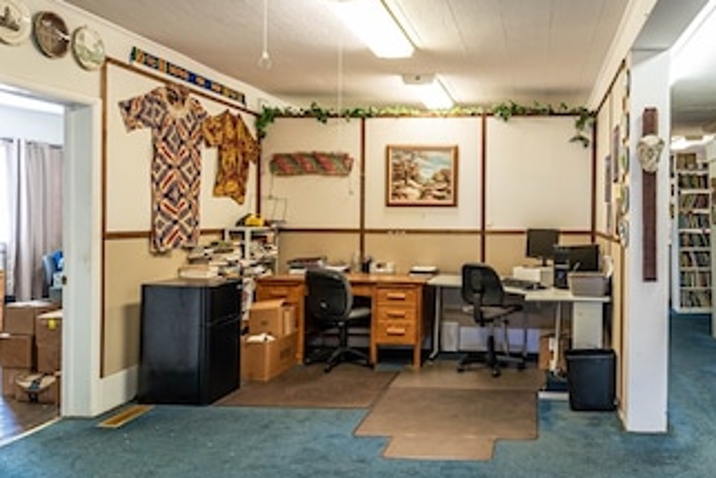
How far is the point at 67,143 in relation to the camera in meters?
4.66

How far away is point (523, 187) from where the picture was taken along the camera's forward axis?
698cm

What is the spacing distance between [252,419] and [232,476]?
1028 millimetres

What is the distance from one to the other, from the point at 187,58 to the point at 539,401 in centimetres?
388

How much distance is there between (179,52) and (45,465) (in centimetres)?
317

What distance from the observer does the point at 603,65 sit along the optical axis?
557cm

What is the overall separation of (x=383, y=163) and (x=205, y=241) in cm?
210

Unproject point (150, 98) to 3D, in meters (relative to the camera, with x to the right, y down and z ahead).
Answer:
(-1.54, -1.06, 5.22)

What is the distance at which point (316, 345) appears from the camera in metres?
6.94

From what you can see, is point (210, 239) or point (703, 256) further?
point (703, 256)

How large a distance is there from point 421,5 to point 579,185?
345 cm

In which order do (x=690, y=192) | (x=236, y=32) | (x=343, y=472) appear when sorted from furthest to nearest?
1. (x=690, y=192)
2. (x=236, y=32)
3. (x=343, y=472)

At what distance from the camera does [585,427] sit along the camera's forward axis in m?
4.43

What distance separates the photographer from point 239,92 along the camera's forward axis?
6.80m

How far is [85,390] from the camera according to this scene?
4750mm

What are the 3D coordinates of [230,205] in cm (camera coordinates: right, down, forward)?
(-121, -34, 675)

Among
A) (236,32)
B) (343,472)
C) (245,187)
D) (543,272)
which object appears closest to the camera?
(343,472)

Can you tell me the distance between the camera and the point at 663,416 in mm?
4298

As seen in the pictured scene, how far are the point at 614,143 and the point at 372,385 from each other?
2.67 m

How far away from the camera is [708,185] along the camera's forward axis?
9175 millimetres

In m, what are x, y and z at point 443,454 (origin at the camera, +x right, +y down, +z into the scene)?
(0.49, 1.20, 3.98)

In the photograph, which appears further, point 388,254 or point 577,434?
point 388,254

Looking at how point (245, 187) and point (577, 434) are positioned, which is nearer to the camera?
point (577, 434)
